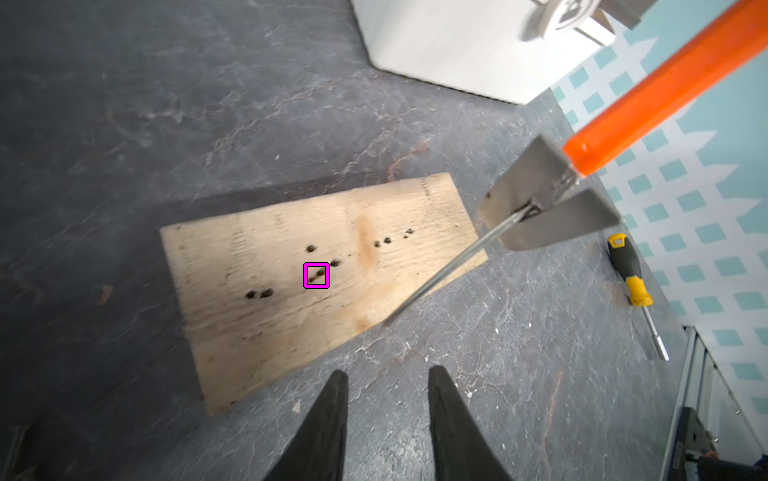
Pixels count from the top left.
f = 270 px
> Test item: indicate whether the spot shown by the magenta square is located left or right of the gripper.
The lateral correction needed for the spot shown by the magenta square is to the left.
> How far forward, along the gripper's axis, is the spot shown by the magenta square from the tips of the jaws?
Measured along the approach axis, the fingertips are short of the spot shown by the magenta square by 60 millimetres.
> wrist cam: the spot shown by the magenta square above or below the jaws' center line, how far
The vertical component of the spot shown by the magenta square's offset from the gripper axis, in the wrist image, is 2 millimetres up.
